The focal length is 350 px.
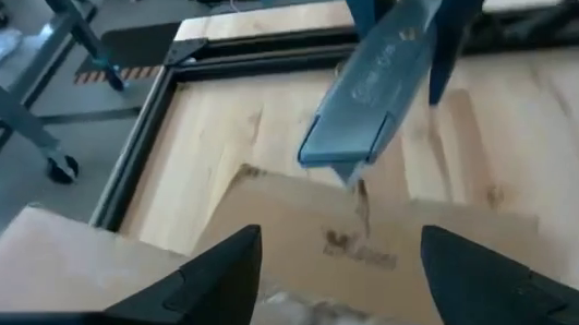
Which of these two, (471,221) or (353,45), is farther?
(353,45)

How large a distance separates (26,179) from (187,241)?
1690mm

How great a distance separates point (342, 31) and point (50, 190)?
157.0 centimetres

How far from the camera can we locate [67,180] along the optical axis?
5.257 feet

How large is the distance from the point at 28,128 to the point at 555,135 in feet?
5.481

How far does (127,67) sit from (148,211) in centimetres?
194.1

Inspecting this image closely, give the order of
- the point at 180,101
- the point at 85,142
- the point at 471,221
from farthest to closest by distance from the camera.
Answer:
the point at 85,142 → the point at 180,101 → the point at 471,221

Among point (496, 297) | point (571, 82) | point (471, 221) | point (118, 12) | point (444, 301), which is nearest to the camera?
point (496, 297)

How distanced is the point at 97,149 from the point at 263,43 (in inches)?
56.38

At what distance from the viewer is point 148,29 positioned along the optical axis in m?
2.328

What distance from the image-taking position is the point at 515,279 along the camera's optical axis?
6.6 centimetres

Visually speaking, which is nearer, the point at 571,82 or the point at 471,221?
the point at 471,221

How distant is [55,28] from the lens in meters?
1.608

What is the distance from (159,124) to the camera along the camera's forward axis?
0.506 m

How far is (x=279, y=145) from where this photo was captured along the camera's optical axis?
43.9cm

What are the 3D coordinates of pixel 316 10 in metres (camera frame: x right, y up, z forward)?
(0.046, 0.252, 0.594)

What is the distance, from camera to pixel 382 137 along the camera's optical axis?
125 mm

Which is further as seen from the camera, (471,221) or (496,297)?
(471,221)

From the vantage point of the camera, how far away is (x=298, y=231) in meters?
0.346

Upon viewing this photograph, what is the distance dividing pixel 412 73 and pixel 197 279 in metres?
0.119

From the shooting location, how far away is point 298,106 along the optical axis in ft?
1.568

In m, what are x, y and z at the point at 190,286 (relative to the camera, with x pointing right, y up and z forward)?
(-0.019, -0.023, 0.066)

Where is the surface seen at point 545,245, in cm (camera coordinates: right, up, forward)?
(23.2, -7.5, 30.0)
